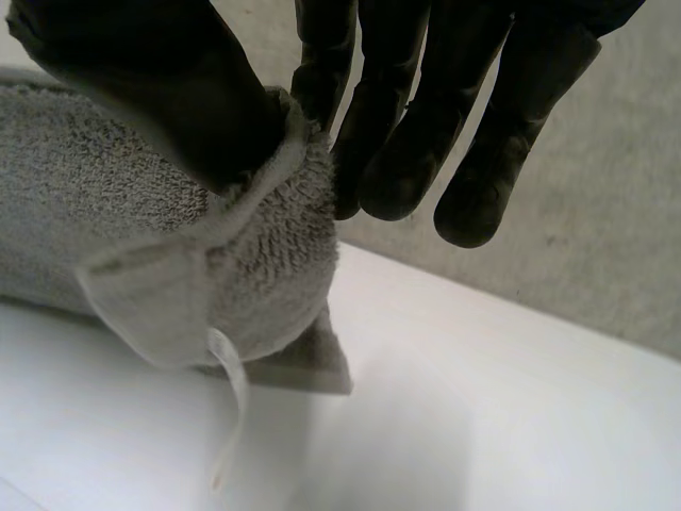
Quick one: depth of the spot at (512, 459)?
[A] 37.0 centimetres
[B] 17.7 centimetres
A

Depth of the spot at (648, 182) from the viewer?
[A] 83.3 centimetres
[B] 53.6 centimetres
B

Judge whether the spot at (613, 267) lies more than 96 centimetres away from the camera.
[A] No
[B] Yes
A

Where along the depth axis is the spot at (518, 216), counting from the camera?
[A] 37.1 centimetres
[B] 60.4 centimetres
B

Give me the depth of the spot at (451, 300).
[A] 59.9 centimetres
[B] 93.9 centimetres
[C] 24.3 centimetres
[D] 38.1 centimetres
A

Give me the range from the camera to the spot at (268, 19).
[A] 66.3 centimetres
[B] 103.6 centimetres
A

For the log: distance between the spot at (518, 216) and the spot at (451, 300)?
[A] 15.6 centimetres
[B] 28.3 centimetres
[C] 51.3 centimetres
A

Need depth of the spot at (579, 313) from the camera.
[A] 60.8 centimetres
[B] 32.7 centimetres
A

